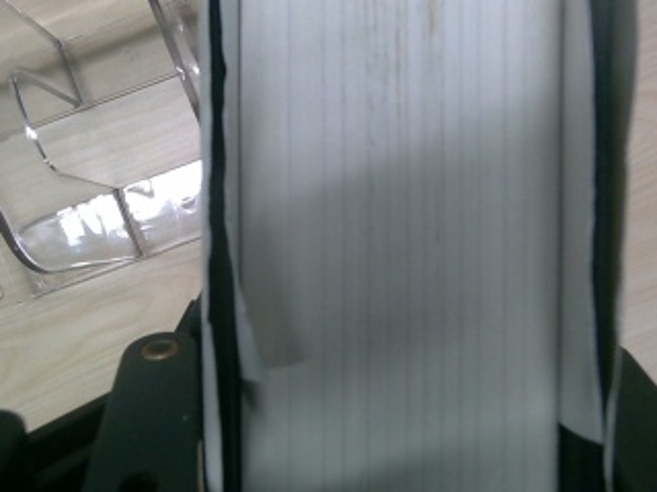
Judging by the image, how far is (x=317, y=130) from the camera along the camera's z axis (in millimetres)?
67

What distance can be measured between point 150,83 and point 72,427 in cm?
25.4

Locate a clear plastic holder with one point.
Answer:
[62, 154]

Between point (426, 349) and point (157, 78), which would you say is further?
point (157, 78)

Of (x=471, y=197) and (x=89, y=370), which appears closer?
(x=471, y=197)

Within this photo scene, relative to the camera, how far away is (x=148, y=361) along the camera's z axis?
0.070 meters

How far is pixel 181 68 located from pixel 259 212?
0.796 feet

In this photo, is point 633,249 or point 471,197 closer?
point 471,197

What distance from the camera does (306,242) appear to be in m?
0.068

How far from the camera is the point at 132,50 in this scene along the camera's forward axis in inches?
10.52

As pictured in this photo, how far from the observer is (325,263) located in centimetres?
6.8

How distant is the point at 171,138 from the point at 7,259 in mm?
128

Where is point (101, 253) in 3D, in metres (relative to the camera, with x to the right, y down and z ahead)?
(-0.143, 0.005, 0.273)

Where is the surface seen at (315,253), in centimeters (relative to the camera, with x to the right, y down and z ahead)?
(-0.2, 0.1, 6.8)

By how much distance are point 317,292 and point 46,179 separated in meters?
0.269

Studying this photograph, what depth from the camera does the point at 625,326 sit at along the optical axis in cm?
31.0

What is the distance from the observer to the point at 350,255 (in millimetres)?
68

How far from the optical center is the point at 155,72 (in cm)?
26.9
